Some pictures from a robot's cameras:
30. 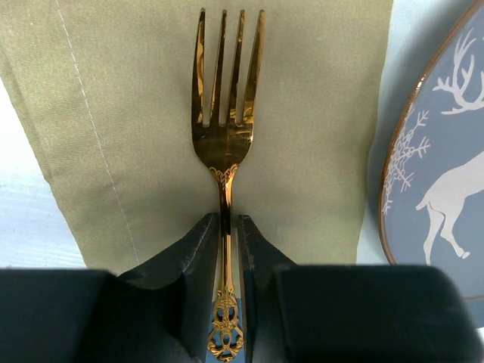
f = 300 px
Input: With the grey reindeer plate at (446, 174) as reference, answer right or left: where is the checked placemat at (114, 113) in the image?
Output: left
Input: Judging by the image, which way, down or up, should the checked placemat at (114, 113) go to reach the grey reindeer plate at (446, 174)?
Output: down
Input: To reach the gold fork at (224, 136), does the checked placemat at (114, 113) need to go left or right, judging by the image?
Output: right
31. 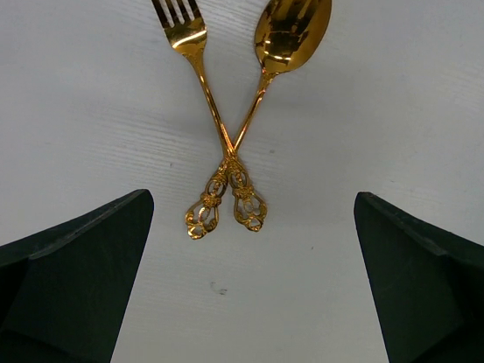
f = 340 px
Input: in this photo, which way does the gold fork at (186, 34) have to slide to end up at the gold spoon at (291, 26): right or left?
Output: right
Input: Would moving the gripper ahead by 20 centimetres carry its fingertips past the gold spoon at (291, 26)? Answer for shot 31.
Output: Yes
